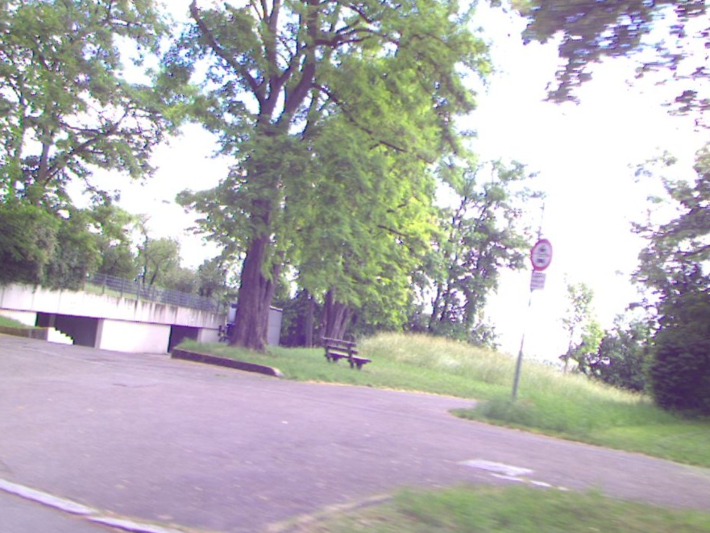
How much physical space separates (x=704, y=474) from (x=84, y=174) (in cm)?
3757

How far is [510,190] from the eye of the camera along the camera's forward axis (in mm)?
58653

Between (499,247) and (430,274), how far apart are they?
9058 millimetres

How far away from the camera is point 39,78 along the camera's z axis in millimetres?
15688

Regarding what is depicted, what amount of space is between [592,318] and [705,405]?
79.5 ft

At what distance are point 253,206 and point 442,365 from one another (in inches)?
518

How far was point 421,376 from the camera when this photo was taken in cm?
2579

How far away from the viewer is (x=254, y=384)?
1403 centimetres

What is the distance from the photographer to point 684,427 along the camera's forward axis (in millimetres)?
16722

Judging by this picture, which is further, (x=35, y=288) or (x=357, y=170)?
(x=35, y=288)

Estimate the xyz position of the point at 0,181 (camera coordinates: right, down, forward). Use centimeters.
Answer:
(-1377, -315, 3163)

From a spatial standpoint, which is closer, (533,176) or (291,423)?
(291,423)

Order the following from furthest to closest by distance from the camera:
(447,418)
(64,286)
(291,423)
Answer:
1. (64,286)
2. (447,418)
3. (291,423)

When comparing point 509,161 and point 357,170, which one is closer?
point 357,170

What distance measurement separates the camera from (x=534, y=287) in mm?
14270

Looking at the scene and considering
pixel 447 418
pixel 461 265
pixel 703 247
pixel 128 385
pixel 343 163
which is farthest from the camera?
pixel 461 265

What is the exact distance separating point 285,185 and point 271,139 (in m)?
1.15

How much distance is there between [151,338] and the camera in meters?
51.7

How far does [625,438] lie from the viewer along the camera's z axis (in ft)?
41.5

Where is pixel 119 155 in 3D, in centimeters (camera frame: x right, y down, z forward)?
(-1059, -478, 3657)

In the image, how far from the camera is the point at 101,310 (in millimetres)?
43334

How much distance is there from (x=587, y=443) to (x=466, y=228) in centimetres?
4742

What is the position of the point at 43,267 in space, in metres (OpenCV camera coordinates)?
(-13.07, 0.05, 33.95)
